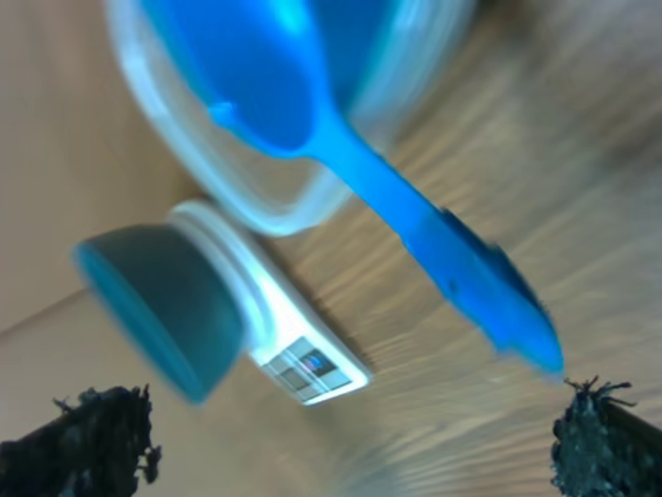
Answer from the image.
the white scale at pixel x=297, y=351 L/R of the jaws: left
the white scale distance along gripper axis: 244 mm
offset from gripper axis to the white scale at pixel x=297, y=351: 55 mm left, 172 mm down
